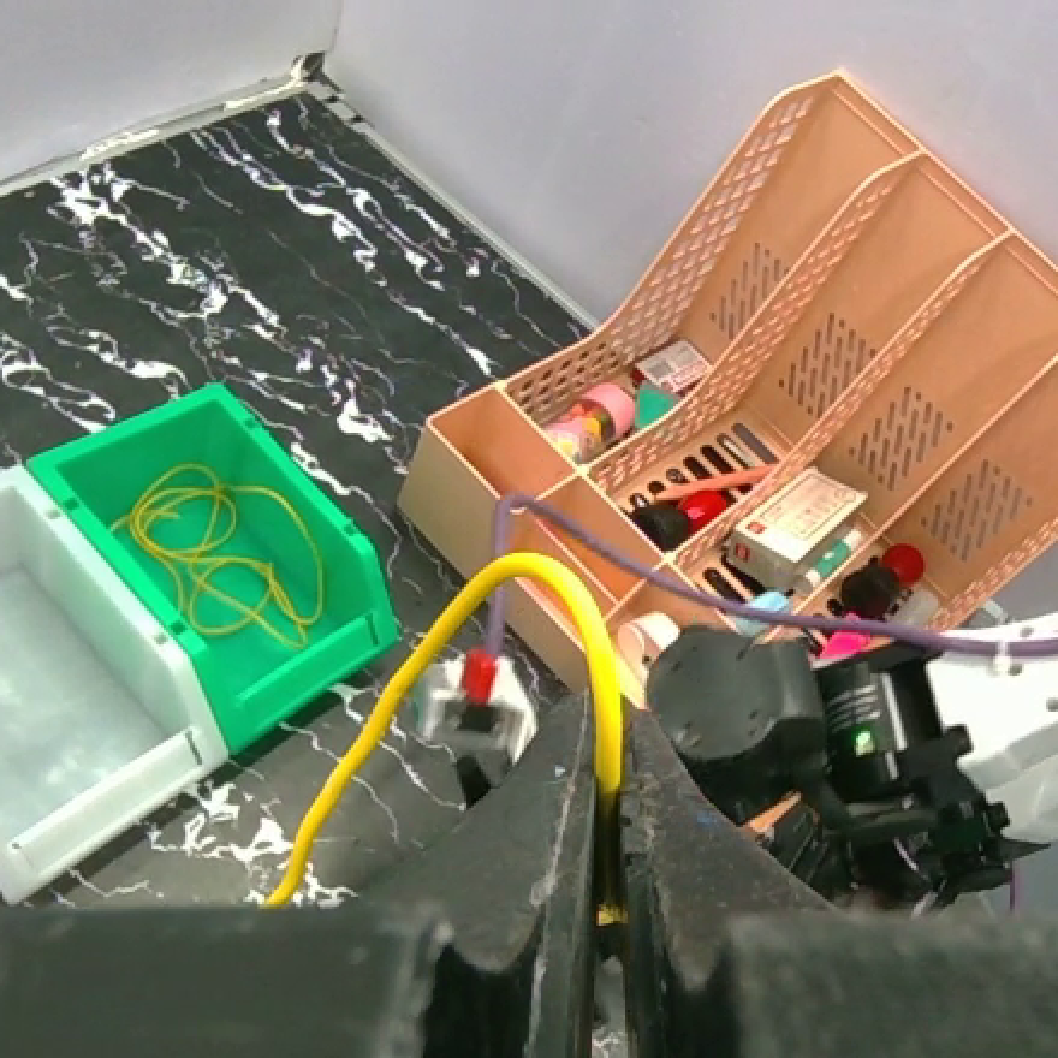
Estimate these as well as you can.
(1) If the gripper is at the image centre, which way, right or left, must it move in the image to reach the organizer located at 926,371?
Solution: Right.
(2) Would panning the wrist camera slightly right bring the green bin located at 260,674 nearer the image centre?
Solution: No.
